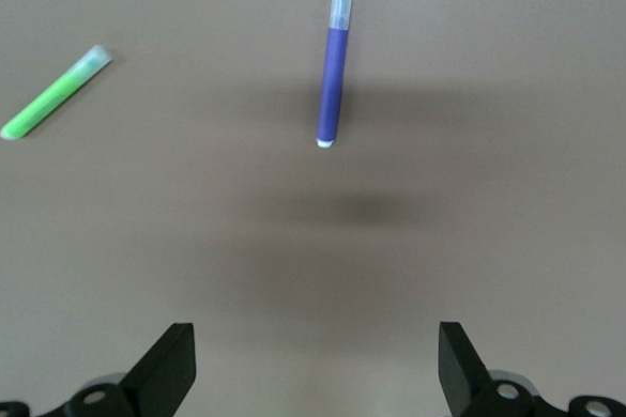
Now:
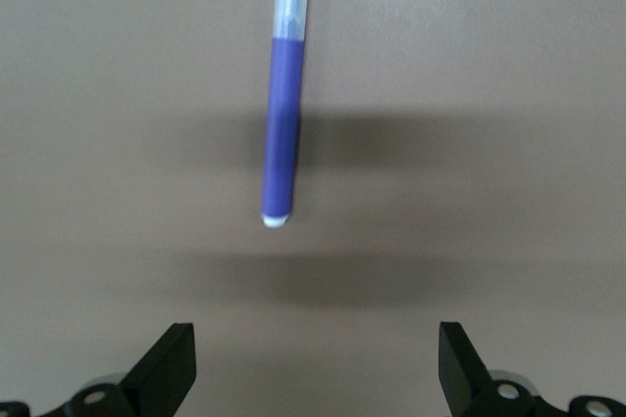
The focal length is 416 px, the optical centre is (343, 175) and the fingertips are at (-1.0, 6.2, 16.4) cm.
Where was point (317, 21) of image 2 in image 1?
[356, 17]
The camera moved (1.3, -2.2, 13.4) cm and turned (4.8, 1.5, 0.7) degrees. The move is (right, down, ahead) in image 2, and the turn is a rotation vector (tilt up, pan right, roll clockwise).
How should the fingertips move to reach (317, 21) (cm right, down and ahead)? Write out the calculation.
Same point in image 1: (356, 17)
Lens distortion: small
With the camera's turn undone = (356, 17) rotated by (-4.8, -1.5, -0.7) degrees = (343, 56)
Shift in y = 56 − 21 = 35 px
Pixels from centre = 56 − 175 = -119 px
Depth = (focal length × move down − pixels from centre × move ahead) / shift = (416 × (-2.2) − (-119) × 13.4) / 35 = (-915.2 − (-1594.6)) / 35 = 679.4 / 35 = 19.4 cm
Right of the camera = (x − centre x) × depth / focal length = (317 − 343) × 19.4 / 416 = -1.2 cm
Down from the camera = (y − centre y) × depth / focal length = (21 − 175) × 19.4 / 416 = -7.2 cm
Offset = (right, down, depth) − fingertips = (-1.2, -7.2, 19.4) − (-1.0, 6.2, 16.4) = (-0.2, -13.4, 3.0) cm
Would closing now pinch that exact spot? no
